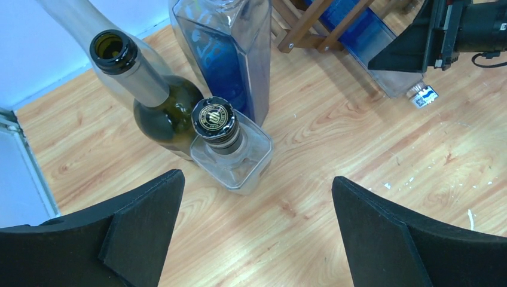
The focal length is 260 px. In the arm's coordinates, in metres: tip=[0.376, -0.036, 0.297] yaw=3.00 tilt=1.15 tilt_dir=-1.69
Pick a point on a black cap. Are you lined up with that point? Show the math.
Black cap: pixel (229, 149)
Spot straight below the gripper: (268, 204)
Gap right in the image ≈ -0.024 m
Gap up in the image ≈ 0.027 m
Image right, in the arm's axes = (cos(yaw), sin(yaw)) = (cos(3.00), sin(3.00)) = (-0.990, 0.141)
Image up, in the arm's axes = (-sin(yaw), cos(yaw)) = (-0.141, -0.990)
Move = gap right * image right + gap up * image up = -0.024 * (-0.990, 0.141) + 0.027 * (-0.141, -0.990) = (0.020, -0.030) m
Target = tip + move = (0.376, -0.036) + (0.020, -0.030) = (0.396, -0.066) m
Distance to move = sqrt(0.020^2 + (-0.030)^2) = 0.036 m
Lined up (within 0.02 m)? 0.036 >= 0.02, so no
